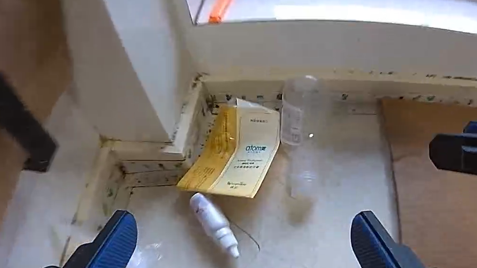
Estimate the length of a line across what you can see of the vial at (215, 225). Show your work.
True span: about 7.1 cm
Opposite edges: (192, 196), (239, 255)
Apparent span = sqrt((239 - 192)^2 + (255 - 196)^2) = 75 px
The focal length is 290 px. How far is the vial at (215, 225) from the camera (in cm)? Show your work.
Distance = focal length * true span / apparent span = 290 * 7.1 / 75 = 27.5 cm
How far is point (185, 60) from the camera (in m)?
0.310
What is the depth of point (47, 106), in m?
0.199
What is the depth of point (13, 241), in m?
0.179
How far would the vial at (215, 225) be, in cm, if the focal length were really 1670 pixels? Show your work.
Distance = focal length * true span / apparent span = 1670 * 7.1 / 75 = 158.1 cm
